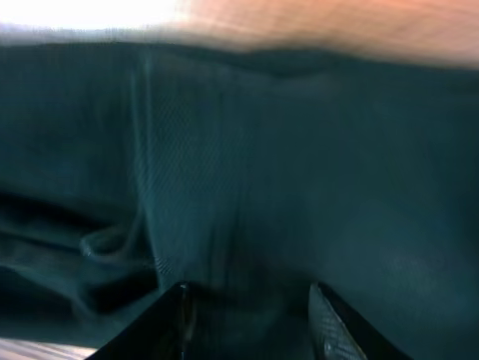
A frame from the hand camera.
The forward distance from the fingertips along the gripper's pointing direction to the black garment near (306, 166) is 6.6 centimetres.
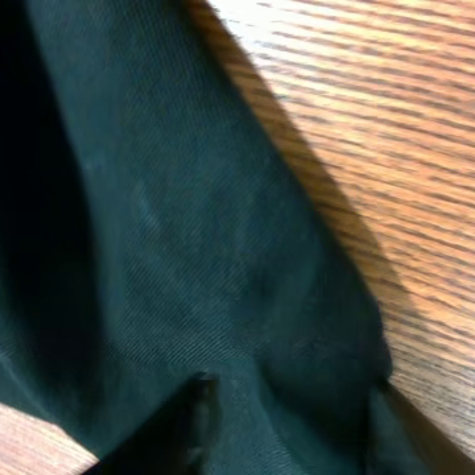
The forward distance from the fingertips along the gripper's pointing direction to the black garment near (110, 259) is 3.0 centimetres.
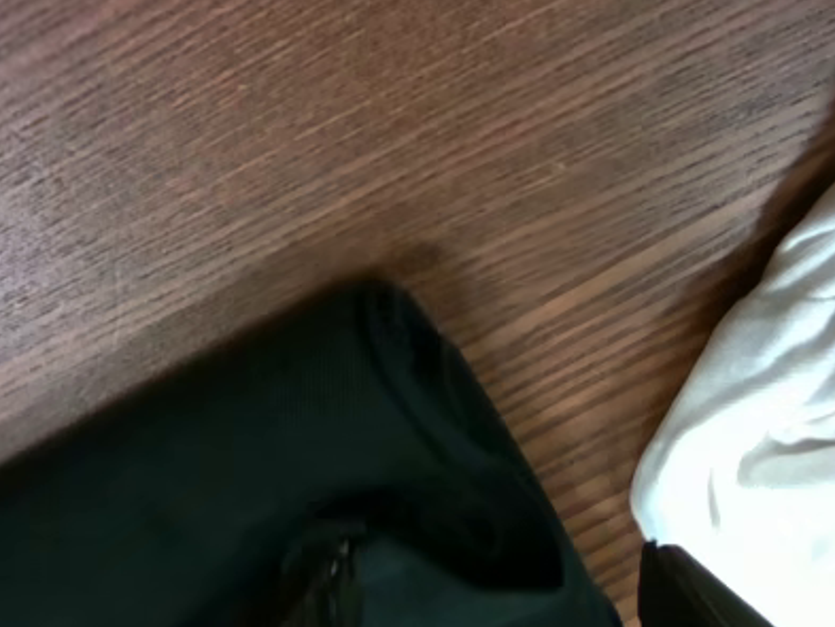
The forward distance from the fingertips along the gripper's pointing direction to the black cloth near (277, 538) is 5.8 centimetres.
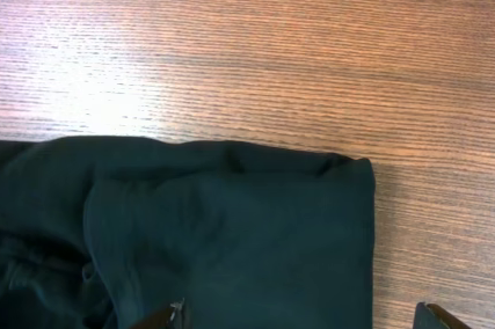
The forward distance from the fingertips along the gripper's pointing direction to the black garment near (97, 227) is 11.5 centimetres.
